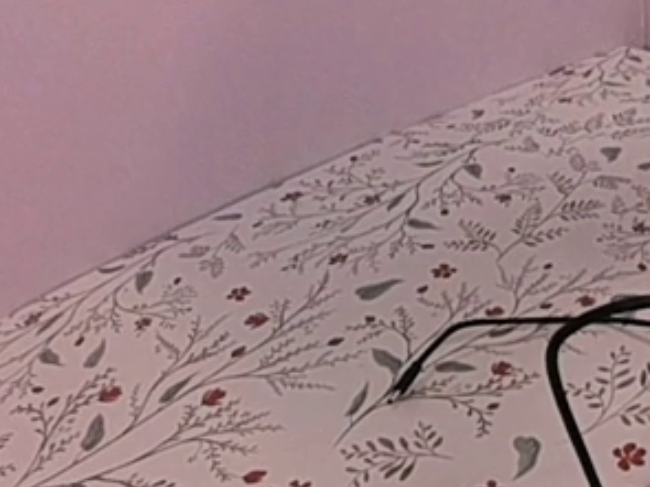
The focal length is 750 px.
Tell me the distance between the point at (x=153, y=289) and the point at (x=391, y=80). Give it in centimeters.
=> about 30.7 cm
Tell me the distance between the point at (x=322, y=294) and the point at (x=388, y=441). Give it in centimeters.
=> about 15.2 cm
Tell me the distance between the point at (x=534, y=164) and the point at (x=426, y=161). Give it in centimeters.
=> about 9.6 cm
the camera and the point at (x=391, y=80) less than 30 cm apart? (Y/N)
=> N
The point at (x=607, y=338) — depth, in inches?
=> about 15.6 in
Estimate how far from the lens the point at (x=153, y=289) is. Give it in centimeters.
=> about 55.6 cm
